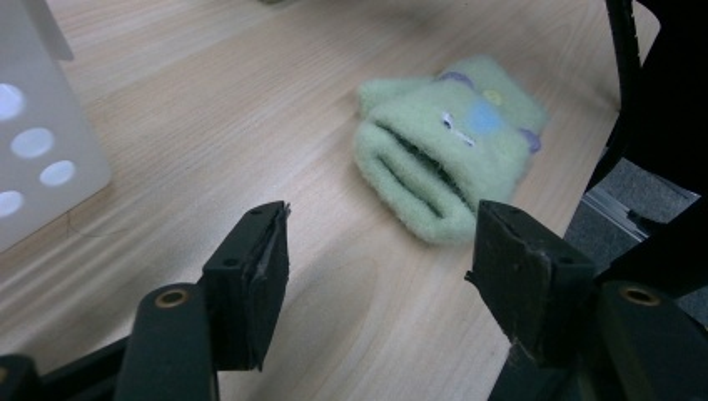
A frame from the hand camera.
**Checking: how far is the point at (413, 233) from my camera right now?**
6.1 in

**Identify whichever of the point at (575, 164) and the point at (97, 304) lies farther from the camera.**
The point at (575, 164)

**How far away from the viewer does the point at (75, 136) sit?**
4.1 in

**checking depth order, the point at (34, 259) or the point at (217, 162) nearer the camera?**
The point at (34, 259)

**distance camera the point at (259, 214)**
3.5 in

